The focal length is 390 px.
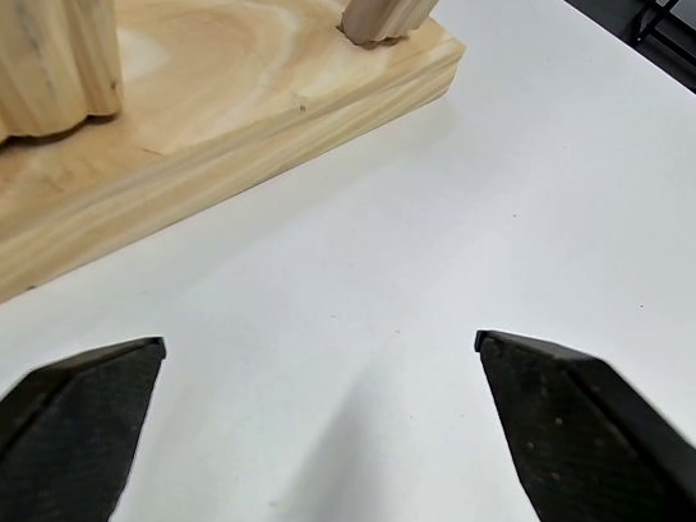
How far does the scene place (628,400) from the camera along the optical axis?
0.06 meters

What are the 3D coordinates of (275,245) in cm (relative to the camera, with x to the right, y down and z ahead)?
(-2.7, -0.5, 14.4)

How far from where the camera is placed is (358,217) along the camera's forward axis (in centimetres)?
16.6

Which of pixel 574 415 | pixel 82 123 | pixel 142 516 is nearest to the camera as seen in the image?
pixel 574 415

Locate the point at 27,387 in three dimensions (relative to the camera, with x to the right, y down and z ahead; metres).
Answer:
(-0.053, 0.021, 0.059)

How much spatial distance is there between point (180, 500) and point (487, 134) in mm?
223

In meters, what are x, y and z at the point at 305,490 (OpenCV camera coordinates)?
(-0.012, 0.065, 0.104)

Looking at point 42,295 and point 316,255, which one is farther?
point 316,255

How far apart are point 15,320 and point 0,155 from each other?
0.05 meters

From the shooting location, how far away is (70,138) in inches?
4.55

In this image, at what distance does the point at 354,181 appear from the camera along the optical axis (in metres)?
0.18

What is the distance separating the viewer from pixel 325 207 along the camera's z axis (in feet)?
0.53

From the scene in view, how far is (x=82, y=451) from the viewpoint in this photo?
0.06 meters

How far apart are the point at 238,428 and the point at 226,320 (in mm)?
34

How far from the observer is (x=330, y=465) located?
0.11 meters

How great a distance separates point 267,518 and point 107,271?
0.291 ft

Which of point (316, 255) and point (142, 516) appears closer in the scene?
point (142, 516)

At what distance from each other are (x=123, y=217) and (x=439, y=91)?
0.18 metres

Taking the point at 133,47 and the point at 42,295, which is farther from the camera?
the point at 133,47

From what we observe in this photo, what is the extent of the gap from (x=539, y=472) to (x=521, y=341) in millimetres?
26

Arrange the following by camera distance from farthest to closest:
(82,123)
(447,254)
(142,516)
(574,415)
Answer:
(447,254) > (82,123) > (142,516) > (574,415)

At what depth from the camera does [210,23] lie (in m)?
0.17

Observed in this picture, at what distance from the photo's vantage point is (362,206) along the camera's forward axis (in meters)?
0.17
